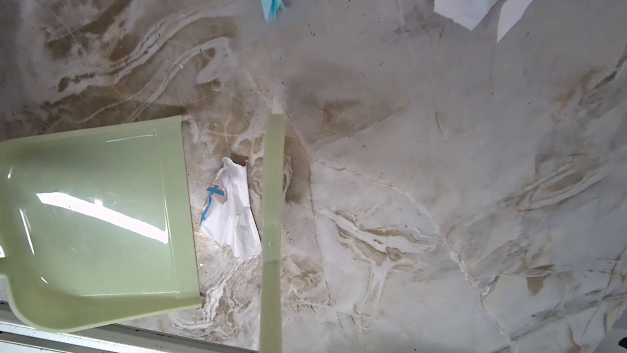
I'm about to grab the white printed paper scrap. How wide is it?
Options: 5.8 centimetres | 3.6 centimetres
3.6 centimetres
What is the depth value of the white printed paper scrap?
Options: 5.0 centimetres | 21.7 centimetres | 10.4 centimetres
21.7 centimetres
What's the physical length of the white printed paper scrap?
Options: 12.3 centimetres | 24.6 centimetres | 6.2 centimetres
6.2 centimetres
